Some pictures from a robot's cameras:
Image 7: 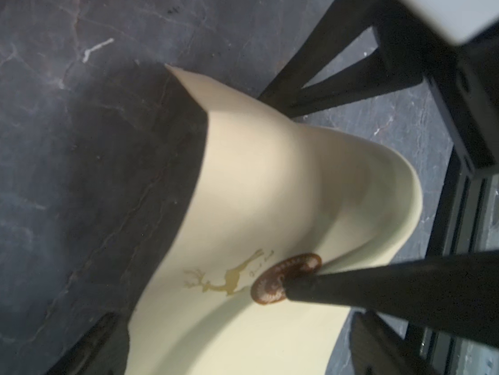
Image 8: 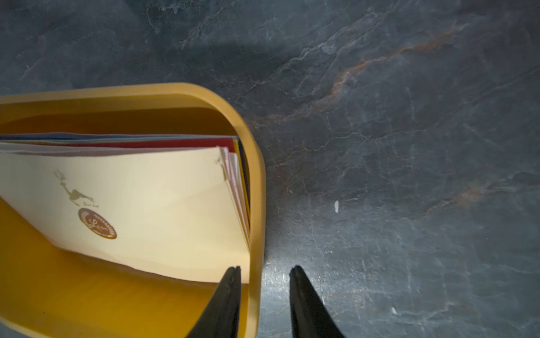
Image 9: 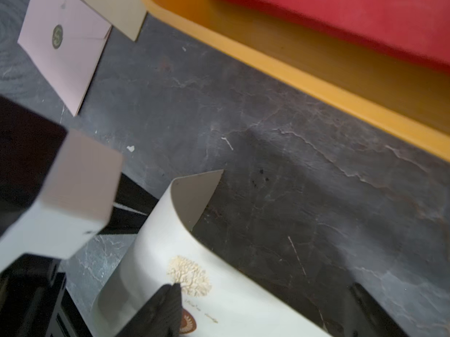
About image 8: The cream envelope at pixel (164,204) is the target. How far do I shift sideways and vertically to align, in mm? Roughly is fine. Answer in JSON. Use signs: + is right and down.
{"right_mm": -61, "down_mm": -20}
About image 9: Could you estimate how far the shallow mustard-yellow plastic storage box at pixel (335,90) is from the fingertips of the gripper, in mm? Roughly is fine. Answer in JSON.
{"value_mm": 77}
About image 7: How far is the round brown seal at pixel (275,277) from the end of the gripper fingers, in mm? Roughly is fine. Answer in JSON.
{"value_mm": 33}
